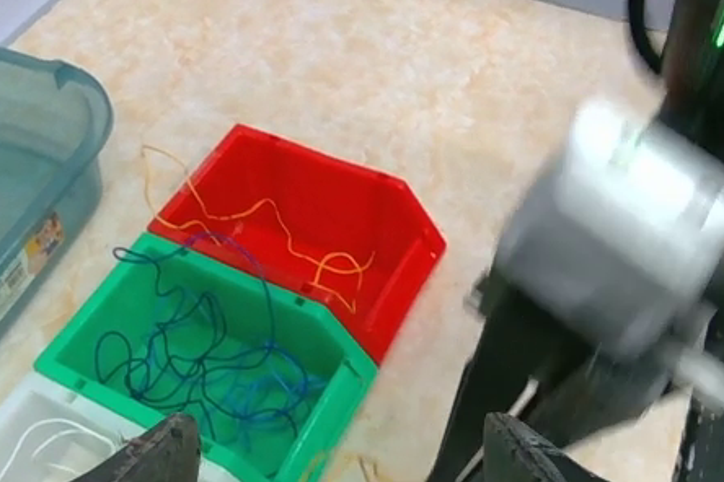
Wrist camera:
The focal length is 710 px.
In the image, the sideways direction away from the green bin located at (x=69, y=367) for the gripper is right.
From the camera's view, relative to the green bin located at (x=69, y=367), the red bin located at (x=322, y=196) is on the right.
the on-screen vertical direction for getting the red bin located at (x=322, y=196) to the green bin located at (x=69, y=367) is down
